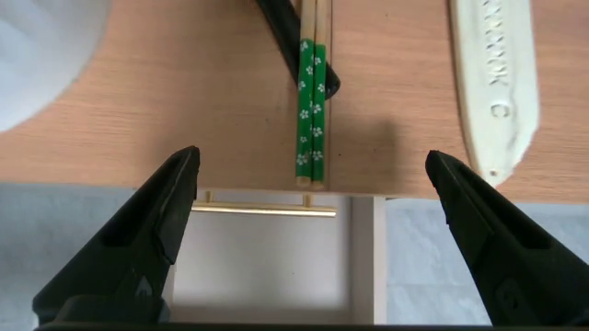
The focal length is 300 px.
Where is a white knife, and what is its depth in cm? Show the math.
Location: (495, 83)
Edges: (458, 95), (538, 87)
Size in pixels = √((538 − 458)² + (95 − 87)²) = 80 px
Actual size ≈ 5.2 cm
Depth = focal length × actual size / size in pixels = 300 × 5.2 / 80 = 19.5 cm
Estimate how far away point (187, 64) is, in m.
0.19
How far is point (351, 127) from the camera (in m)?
0.20
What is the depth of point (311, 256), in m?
0.56
